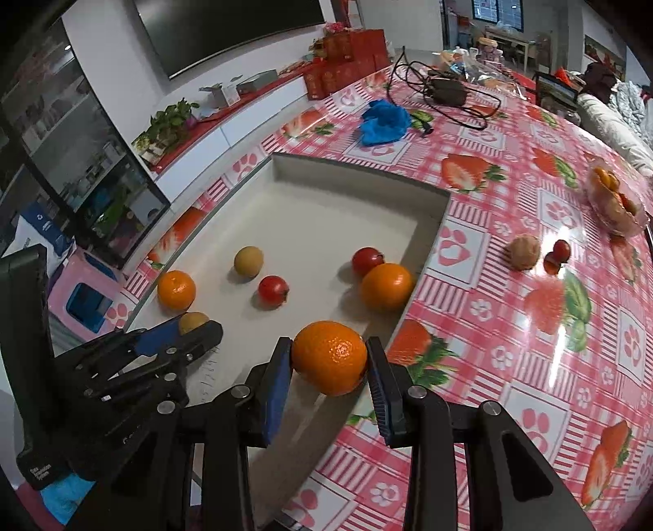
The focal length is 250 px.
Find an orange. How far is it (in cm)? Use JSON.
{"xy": [329, 358], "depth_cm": 9.9}
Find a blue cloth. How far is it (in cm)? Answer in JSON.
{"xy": [384, 121], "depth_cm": 31.3}
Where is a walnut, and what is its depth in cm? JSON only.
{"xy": [523, 252], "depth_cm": 16.5}
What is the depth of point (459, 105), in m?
0.34
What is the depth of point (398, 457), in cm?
12.9
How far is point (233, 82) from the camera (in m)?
1.26
